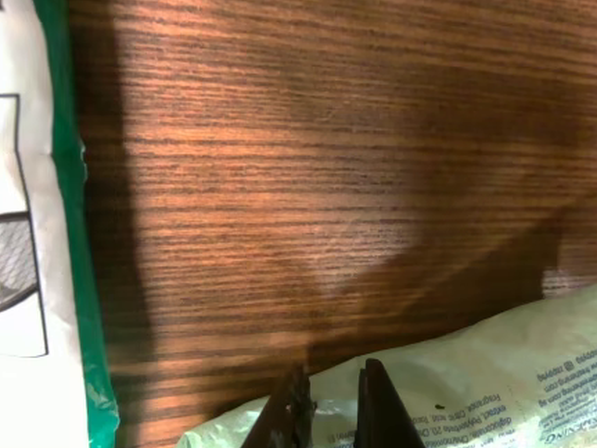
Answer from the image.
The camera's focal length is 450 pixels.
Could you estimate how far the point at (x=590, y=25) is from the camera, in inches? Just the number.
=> 3.5
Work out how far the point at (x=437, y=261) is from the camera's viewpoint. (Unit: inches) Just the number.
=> 4.2
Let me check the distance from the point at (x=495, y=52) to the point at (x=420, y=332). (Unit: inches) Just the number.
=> 2.7
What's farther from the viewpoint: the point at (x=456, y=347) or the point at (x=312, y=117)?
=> point at (x=456, y=347)
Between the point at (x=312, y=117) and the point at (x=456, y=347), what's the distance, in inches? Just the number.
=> 2.6
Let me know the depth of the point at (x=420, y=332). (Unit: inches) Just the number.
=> 4.5
